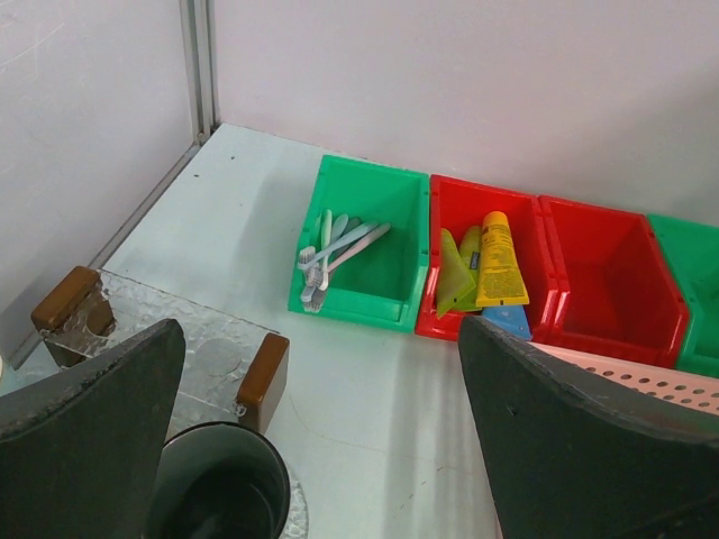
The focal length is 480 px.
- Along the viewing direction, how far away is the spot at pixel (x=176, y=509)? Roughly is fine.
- 32 centimeters
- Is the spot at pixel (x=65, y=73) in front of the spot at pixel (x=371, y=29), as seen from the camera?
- yes
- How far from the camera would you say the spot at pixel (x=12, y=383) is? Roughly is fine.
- 29 centimeters
